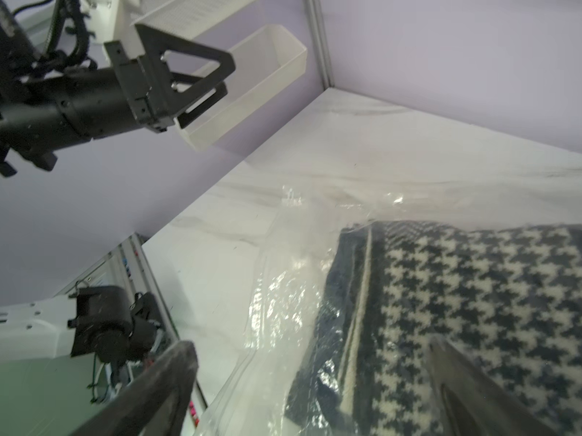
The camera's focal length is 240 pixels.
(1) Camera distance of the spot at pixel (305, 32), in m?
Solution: 0.724 meters.
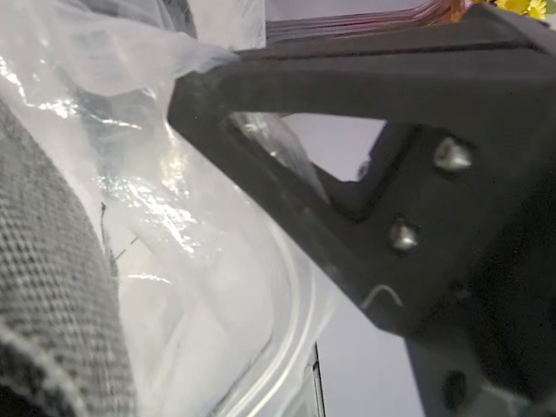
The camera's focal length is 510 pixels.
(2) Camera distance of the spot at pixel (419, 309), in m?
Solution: 0.154 meters.
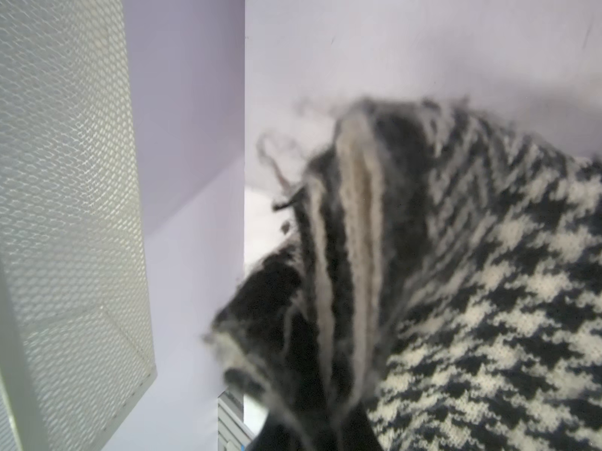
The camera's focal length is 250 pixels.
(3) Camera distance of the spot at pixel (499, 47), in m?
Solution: 0.132 meters.
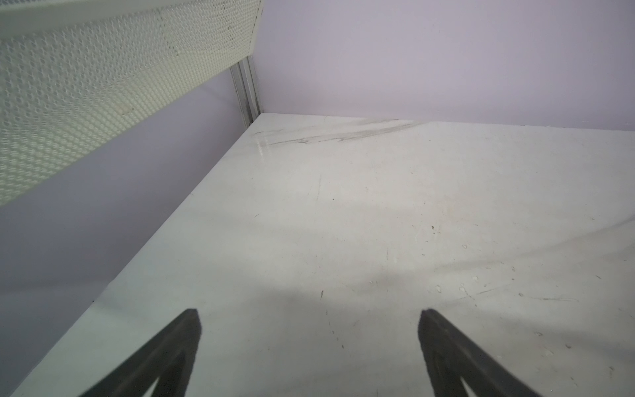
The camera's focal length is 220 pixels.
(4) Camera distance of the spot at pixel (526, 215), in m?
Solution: 0.229 meters.
